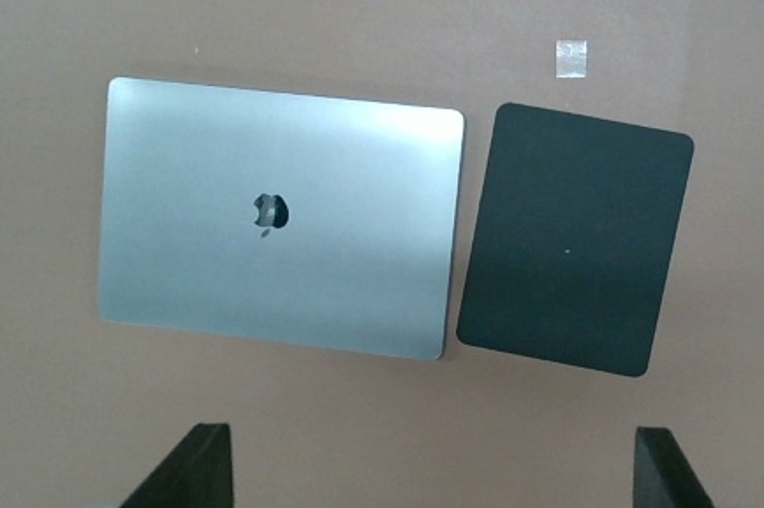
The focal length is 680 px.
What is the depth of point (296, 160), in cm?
56.3
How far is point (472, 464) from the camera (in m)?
0.587
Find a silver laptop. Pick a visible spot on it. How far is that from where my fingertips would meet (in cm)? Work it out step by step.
Where the fingertips would meet: at (434, 442), depth ~ 16.4 cm
Silver laptop: at (282, 217), depth ~ 56.7 cm
Forward = object depth - fingertip depth = 56.7 - 16.4 = 40.3 cm
Right of the fingertips ~ -15.2 cm
Down from the fingertips ~ -3.6 cm
Total distance = sqrt(forward**2 + right**2 + down**2) = sqrt(40.3**2 + (-15.2)**2 + (-3.6)**2) = 43.2 cm
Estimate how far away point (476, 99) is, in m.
0.561
